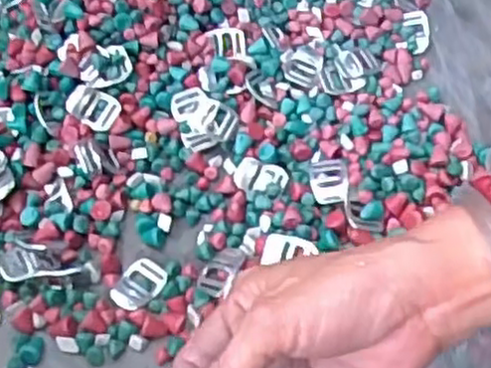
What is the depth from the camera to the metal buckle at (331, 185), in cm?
54.4
